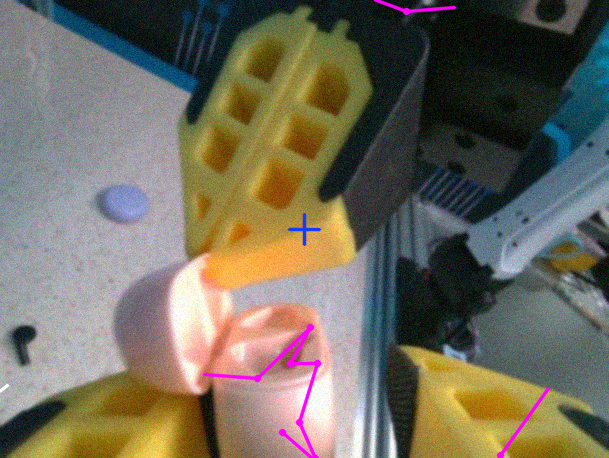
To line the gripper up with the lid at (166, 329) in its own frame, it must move 0.029 m up.
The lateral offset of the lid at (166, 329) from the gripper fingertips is 0.024 m left.
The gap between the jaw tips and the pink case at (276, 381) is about 0.035 m.
